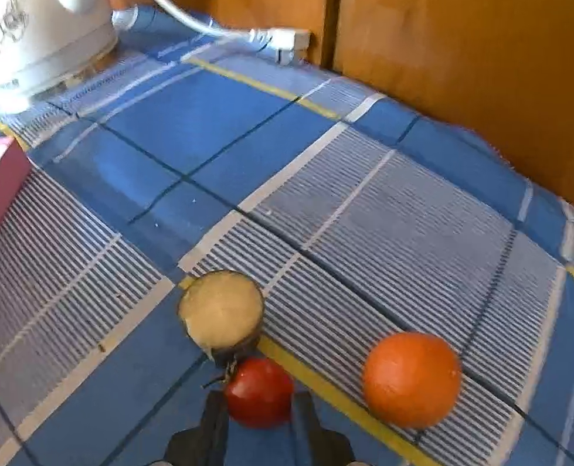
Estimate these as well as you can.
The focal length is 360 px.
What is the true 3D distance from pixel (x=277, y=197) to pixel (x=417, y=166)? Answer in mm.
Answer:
95
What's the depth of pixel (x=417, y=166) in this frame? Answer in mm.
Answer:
217
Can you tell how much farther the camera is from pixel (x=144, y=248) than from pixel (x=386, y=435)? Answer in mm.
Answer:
44
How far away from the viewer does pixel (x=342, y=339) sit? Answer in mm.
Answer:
147
